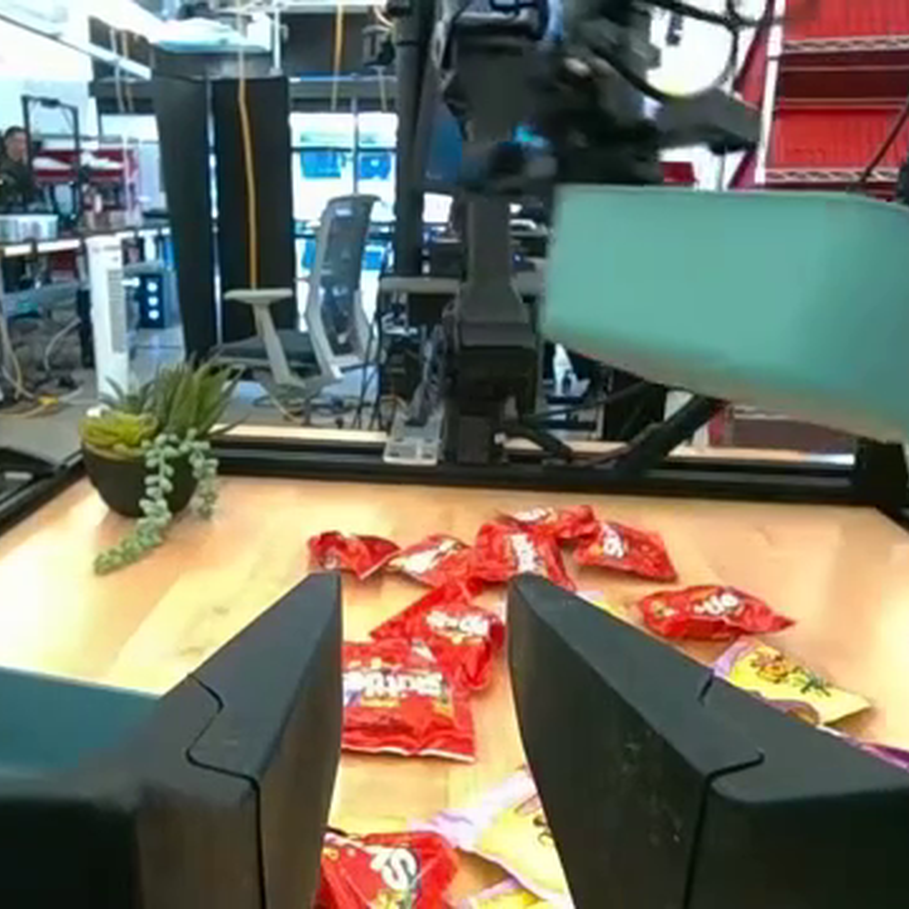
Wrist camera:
Is the separation between the candy seen at [407, 715] and the tool tip below 40 centimetres? True or false?
True
